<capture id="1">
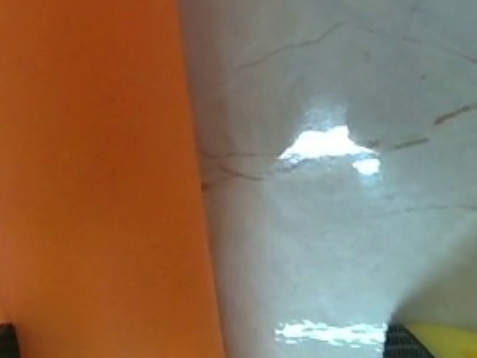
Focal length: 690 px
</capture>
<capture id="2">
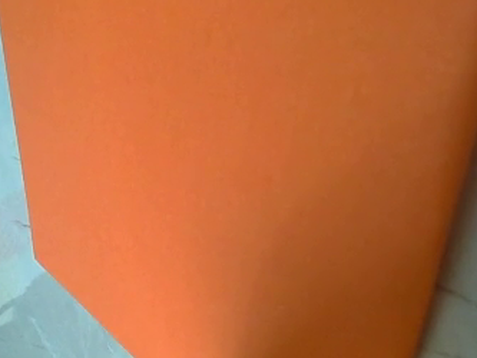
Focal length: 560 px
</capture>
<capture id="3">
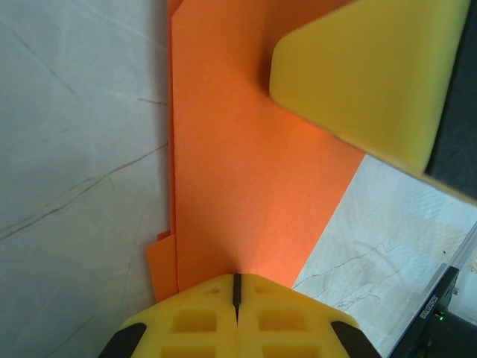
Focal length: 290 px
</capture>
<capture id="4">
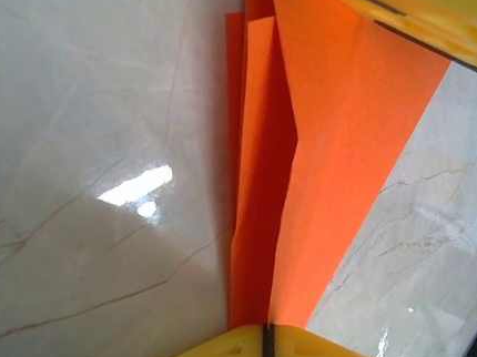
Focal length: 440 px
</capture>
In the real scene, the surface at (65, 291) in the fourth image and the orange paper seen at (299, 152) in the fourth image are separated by 0.047 metres, point to point.
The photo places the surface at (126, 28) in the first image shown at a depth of 0.076 metres.
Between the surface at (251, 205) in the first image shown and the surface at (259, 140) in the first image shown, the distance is 0.010 metres.
